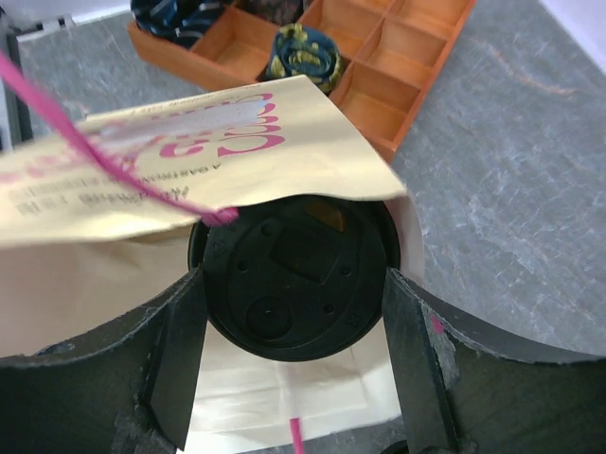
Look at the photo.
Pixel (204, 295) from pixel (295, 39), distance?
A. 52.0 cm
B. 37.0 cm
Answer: B
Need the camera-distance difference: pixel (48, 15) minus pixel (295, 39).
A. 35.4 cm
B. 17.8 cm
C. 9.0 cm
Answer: C
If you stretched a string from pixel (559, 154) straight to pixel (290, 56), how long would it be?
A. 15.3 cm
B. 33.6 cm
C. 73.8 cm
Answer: B
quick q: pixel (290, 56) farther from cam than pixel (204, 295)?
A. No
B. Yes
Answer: B
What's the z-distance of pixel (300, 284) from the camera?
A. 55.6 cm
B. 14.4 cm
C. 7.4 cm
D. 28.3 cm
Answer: B
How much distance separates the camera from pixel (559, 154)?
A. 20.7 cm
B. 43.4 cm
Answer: B
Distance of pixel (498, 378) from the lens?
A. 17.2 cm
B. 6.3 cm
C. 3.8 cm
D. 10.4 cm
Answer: B
